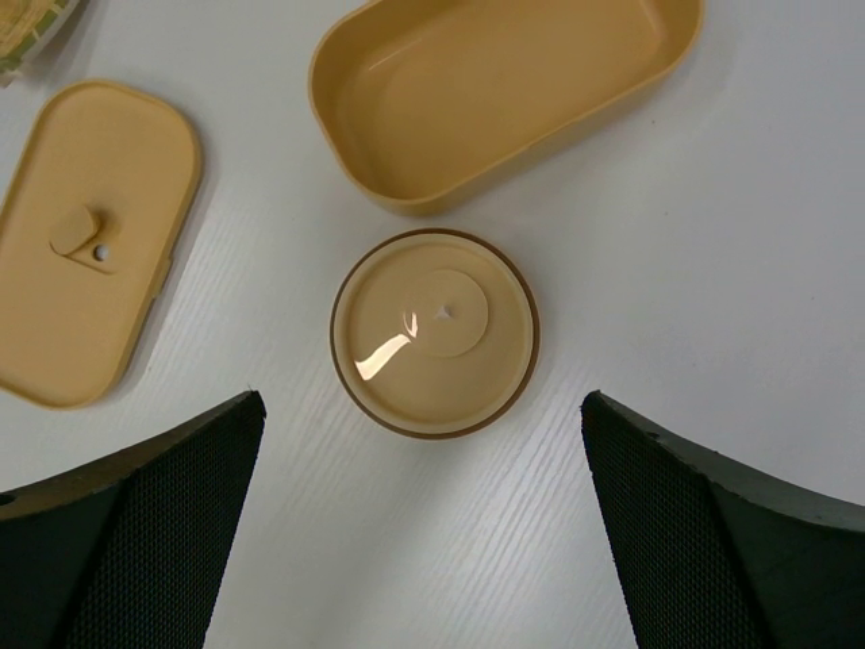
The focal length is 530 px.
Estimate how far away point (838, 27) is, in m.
0.277
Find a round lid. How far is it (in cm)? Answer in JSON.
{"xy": [435, 331], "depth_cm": 28.0}
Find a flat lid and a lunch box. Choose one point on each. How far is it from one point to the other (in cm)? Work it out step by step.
Flat lid: pixel (95, 230), depth ≈ 29.5 cm
Lunch box: pixel (500, 95), depth ≈ 28.9 cm
Difference across the image ≈ 23.9 cm
Depth difference = 29.5 - 28.9 = 0.6 cm
Straight-line distance = √(difference across the image² + depth difference²) = √(23.9² + 0.6²) = 23.9 cm
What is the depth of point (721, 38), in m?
0.282
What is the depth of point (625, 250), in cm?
28.4
